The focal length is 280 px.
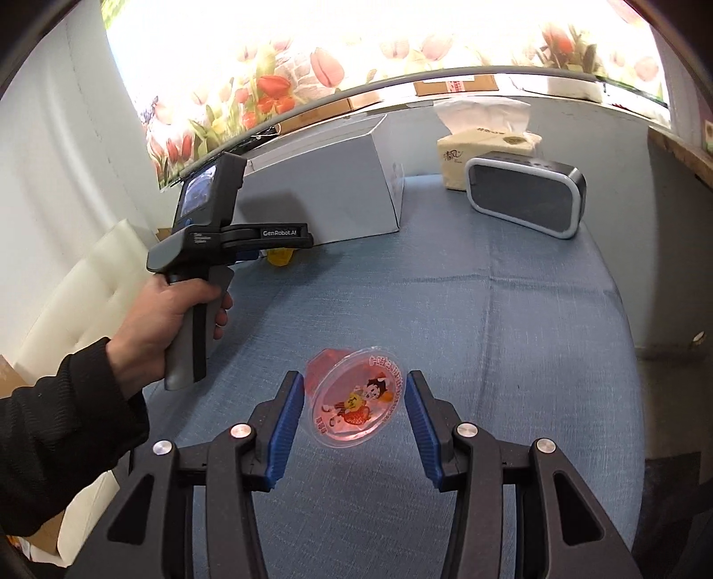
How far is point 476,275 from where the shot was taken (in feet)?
0.727

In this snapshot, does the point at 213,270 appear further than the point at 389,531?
Yes

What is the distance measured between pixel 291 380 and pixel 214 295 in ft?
0.474

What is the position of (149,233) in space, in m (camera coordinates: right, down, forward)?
(-1.096, -0.405, 1.148)

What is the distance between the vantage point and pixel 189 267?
0.194m

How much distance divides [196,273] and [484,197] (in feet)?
1.002

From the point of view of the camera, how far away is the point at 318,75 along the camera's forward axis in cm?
40.6

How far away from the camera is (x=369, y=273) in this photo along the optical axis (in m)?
0.271

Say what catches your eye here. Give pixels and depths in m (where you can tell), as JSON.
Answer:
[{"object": "tissue pack", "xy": [484, 148], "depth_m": 0.268}, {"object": "grey speaker", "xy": [526, 196], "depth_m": 0.221}, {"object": "cream sofa", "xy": [76, 285]}, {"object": "pink jelly cup", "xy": [352, 408], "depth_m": 0.113}, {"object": "box", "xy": [330, 196], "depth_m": 0.291}, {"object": "blue cloth", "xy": [490, 312], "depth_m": 0.189}]

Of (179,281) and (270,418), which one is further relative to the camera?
(179,281)

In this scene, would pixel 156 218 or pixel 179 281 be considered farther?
pixel 156 218

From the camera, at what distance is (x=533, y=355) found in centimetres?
15.3

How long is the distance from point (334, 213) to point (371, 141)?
3.86 inches

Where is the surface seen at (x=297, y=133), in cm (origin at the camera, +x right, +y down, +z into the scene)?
(-13.0, -42.0, 55.5)

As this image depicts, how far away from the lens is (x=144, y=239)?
3.708 ft

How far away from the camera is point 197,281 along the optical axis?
0.197 meters

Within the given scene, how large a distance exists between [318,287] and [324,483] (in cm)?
19.0

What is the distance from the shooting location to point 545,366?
0.144 meters
